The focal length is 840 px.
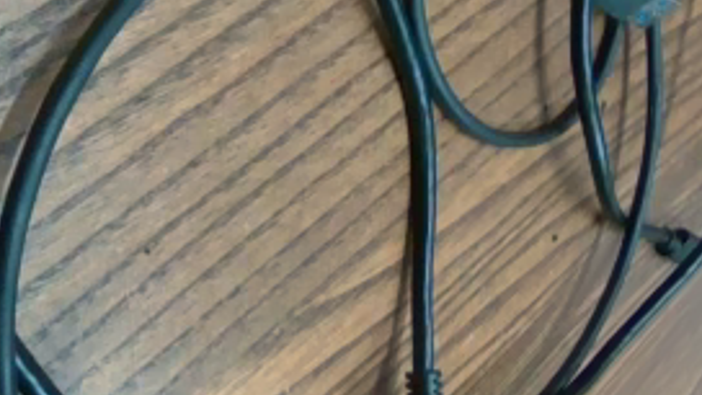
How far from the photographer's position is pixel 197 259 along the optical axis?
14.9cm

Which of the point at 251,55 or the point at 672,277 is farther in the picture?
the point at 672,277

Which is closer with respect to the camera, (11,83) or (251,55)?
(11,83)

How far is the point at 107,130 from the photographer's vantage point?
13.0 cm

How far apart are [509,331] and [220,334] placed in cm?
10.8

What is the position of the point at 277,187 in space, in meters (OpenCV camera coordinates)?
(-0.014, -0.002, 0.160)

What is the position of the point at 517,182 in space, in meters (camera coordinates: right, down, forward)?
(0.043, -0.004, 0.228)

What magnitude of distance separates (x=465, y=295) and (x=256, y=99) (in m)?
0.091

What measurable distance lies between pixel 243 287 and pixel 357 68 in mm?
50

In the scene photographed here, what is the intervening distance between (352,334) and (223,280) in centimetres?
4.3

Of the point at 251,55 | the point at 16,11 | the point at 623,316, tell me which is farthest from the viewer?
the point at 623,316

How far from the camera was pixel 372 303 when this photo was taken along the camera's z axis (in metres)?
0.189

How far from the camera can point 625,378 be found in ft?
1.016

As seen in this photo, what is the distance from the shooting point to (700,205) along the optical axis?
1.090 feet

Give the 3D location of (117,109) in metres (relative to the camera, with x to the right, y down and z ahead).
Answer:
(-0.037, -0.014, 0.130)

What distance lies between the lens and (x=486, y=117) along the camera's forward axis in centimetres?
21.0

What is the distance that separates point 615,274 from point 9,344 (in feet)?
0.672

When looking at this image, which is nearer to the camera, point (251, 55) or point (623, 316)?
point (251, 55)

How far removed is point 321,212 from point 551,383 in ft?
0.414

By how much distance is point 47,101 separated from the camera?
0.119 meters

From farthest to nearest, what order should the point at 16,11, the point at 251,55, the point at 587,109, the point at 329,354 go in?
1. the point at 587,109
2. the point at 329,354
3. the point at 251,55
4. the point at 16,11

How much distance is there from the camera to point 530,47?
0.720 feet

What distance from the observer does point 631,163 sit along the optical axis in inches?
10.95
